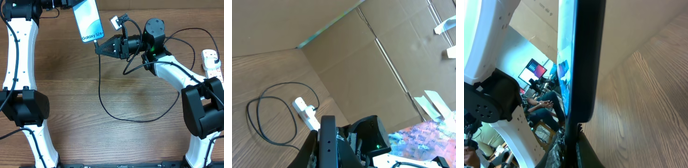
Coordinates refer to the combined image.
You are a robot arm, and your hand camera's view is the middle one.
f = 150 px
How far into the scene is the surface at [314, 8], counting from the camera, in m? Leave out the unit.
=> 0.57
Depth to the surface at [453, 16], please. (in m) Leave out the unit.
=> 0.83
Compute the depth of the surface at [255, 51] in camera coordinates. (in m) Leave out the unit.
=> 0.58
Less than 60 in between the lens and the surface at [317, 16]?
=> yes
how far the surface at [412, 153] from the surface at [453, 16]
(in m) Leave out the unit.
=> 0.87
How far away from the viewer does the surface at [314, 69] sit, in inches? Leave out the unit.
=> 41
